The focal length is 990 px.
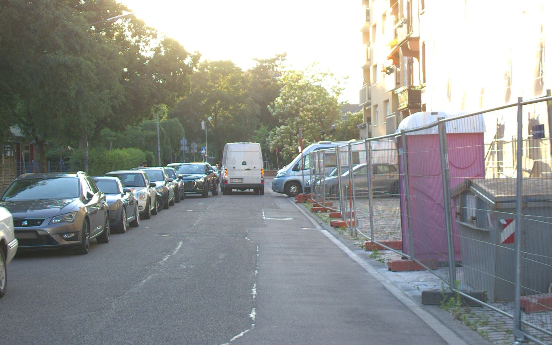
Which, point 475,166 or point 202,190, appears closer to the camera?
point 475,166

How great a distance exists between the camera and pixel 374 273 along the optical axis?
46.9ft

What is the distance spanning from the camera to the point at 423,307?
10797 millimetres

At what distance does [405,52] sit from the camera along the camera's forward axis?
195 feet

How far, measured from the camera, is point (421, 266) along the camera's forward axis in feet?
45.8

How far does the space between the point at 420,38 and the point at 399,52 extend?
11.1 meters

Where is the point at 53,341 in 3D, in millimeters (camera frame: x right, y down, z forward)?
(-1894, 1470, 8461)

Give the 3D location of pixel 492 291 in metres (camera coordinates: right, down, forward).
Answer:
(2.46, 1.37, 11.09)

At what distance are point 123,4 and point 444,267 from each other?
44648 mm

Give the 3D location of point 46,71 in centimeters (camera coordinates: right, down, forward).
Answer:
(-673, -286, 2907)

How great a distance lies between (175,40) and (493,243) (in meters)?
47.9

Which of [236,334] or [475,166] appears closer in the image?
[236,334]

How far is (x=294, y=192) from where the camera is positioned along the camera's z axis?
152ft

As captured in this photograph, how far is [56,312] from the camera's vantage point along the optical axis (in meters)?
10.2

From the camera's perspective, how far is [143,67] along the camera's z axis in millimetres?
52059

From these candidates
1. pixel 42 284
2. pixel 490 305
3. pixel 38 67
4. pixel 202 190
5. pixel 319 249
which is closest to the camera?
pixel 490 305

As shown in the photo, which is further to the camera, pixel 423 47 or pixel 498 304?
pixel 423 47

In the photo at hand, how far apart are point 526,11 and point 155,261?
48.7 feet

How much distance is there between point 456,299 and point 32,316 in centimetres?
440

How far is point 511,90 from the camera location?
27.5 meters

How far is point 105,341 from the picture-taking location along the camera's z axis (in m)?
8.44

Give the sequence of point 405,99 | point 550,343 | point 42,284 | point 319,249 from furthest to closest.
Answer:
point 405,99, point 319,249, point 42,284, point 550,343

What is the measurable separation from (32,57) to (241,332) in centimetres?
2006
